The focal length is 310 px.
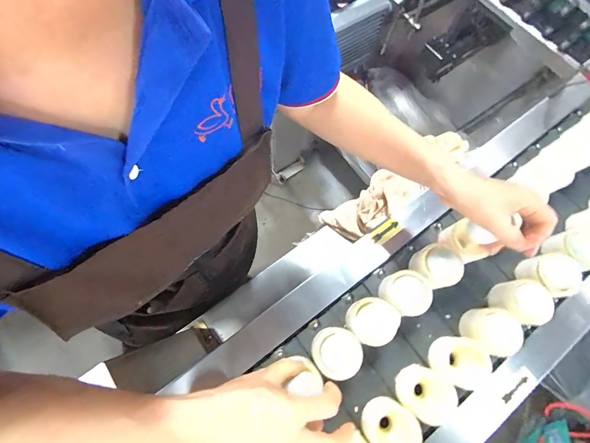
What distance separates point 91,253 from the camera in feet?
0.69

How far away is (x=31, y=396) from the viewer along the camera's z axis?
0.26 meters

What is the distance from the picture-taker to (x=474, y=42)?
1067 mm

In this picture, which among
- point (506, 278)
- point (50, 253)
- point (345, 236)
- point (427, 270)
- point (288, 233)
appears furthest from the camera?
point (288, 233)

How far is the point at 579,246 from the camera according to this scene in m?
0.45

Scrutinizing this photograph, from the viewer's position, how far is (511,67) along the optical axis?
1185mm

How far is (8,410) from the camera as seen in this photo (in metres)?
0.24

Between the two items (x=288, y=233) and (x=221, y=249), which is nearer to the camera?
(x=221, y=249)

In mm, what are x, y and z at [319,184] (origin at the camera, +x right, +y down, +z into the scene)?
(128, -188, 1591)

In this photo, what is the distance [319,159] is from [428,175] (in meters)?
1.25

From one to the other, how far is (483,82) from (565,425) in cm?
139.1

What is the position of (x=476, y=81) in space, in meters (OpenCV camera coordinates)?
(0.783, -0.604, 1.340)

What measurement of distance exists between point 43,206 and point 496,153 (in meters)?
0.90

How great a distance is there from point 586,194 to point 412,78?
1.25 metres

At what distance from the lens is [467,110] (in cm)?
141.2

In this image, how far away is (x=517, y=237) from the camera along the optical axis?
361 millimetres

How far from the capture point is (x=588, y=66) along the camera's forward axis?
1.854ft

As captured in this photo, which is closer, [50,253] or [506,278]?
[50,253]

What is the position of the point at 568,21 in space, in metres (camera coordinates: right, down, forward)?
(0.614, -0.447, 0.695)

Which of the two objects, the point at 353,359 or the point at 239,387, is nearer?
the point at 239,387

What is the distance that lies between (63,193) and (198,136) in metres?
0.09

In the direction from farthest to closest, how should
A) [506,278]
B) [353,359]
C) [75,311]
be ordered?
[506,278] → [353,359] → [75,311]
